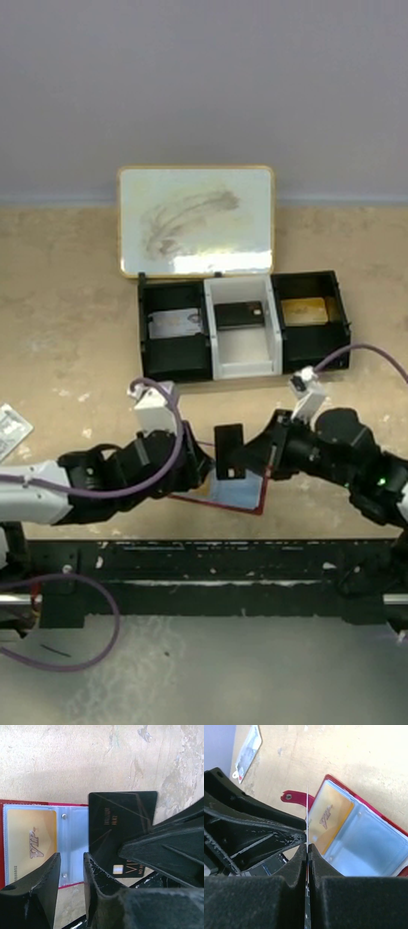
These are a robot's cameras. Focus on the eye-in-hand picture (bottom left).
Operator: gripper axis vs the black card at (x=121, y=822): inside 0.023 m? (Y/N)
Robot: N
